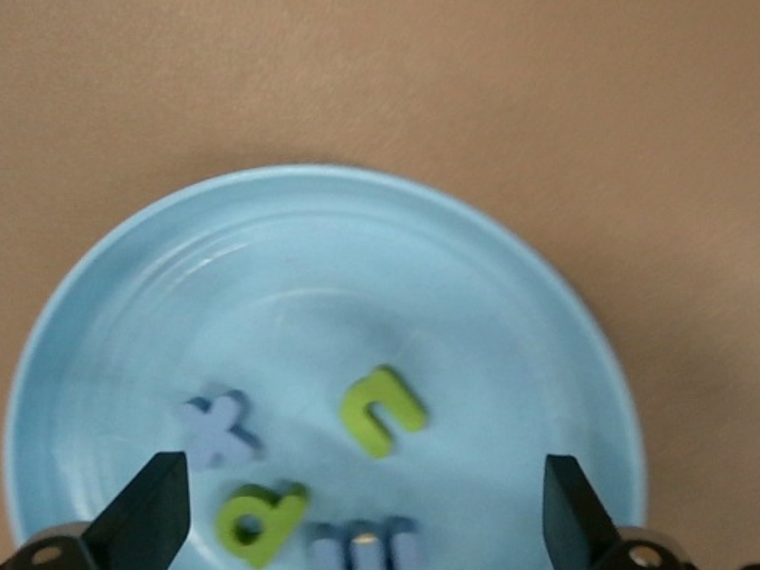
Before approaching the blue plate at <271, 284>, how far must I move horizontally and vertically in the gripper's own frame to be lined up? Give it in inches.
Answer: Left 1.3 inches / up 2.0 inches.
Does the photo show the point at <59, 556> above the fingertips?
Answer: No.
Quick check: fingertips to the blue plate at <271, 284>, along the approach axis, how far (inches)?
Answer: 1.6 inches.
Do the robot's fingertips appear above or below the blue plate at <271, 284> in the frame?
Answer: Below.
